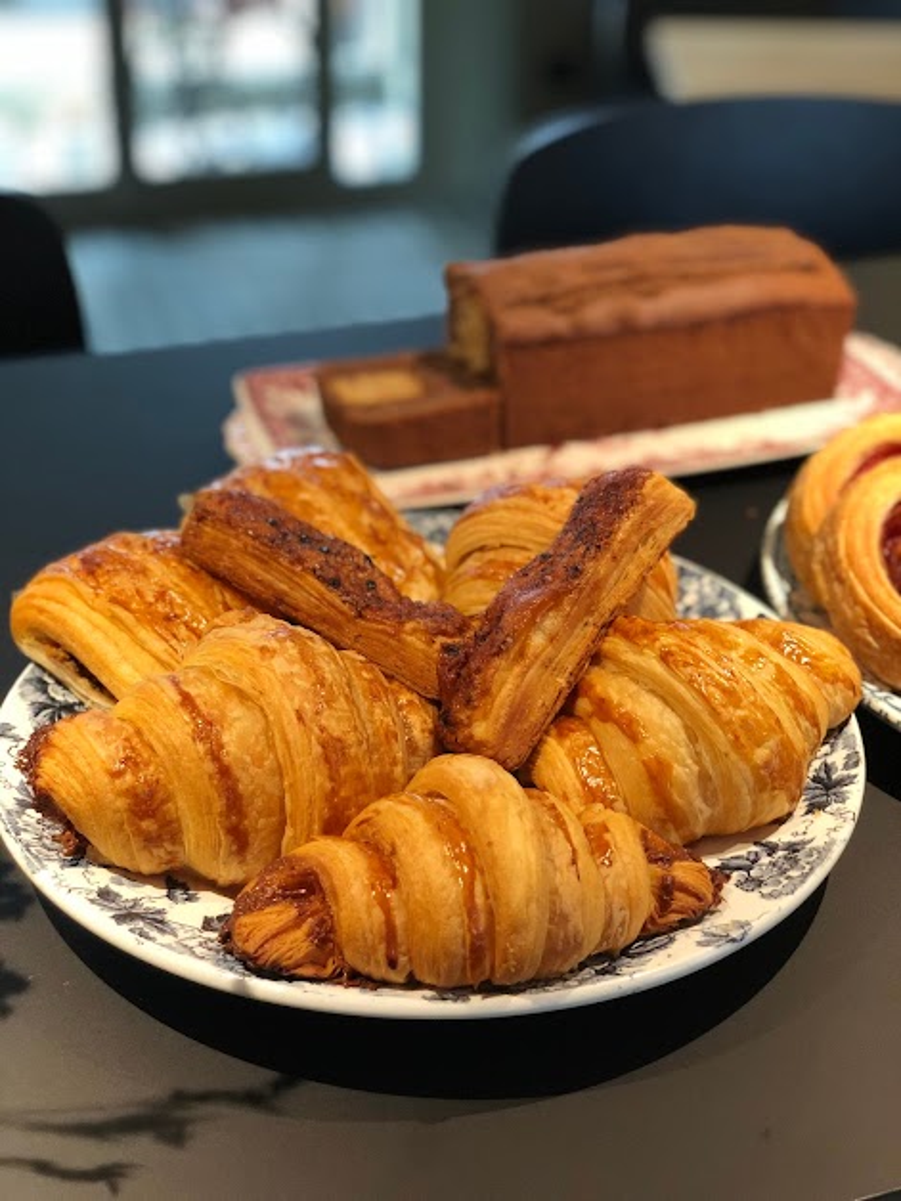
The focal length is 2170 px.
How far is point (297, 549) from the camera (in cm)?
65.2
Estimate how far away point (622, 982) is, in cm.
56.5
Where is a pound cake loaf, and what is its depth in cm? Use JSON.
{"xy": [649, 329], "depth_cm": 92.2}
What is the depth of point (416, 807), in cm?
57.8
